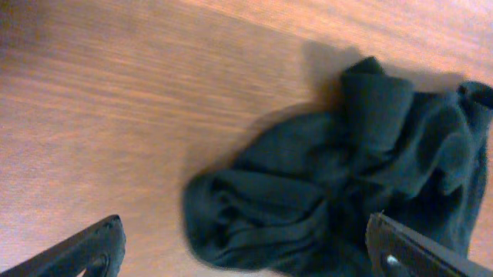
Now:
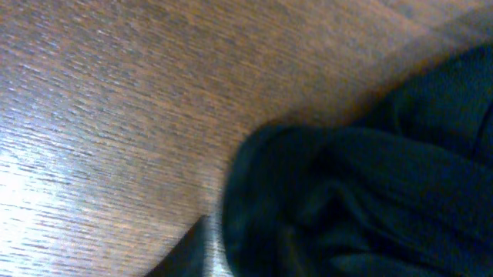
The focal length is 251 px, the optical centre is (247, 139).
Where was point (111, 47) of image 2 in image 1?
[109, 171]
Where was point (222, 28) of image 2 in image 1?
[157, 150]
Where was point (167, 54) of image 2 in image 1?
[135, 167]
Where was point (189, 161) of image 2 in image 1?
[155, 212]
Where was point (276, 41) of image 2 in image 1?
[182, 149]
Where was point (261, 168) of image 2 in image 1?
[190, 205]
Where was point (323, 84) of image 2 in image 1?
[208, 161]
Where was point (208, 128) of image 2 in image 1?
[161, 195]
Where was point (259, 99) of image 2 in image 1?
[181, 175]
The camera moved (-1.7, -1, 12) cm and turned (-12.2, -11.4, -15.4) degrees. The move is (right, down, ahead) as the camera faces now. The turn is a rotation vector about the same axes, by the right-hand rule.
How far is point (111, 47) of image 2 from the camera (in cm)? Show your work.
In image 1: (109, 171)
Lens distortion: small
Corrected for the turn = (109, 171) rotated by (12.2, 11.4, 15.4) degrees = (171, 89)
Shift in x = 171 - 111 = 60 px
Pixels from centre = 171 - 247 = -76 px
Depth = (focal length · move right - pixels from centre · move ahead) / shift = (251 · (-1.7) - (-76) · 12) / 60 = (-426.7 - (-912)) / 60 = 485.3 / 60 = 8.1 cm
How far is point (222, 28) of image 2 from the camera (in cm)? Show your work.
In image 1: (157, 150)
Lens distortion: small
Corrected for the turn = (157, 150) rotated by (12.2, 11.4, 15.4) degrees = (216, 80)
Shift in y = 80 - 28 = 52 px
Pixels from centre = 80 - 139 = -59 px
Depth = (focal length · move down - pixels from centre · move ahead) / shift = (251 · (-1) - (-59) · 12) / 52 = (-251 - (-708)) / 52 = 457 / 52 = 8.8 cm
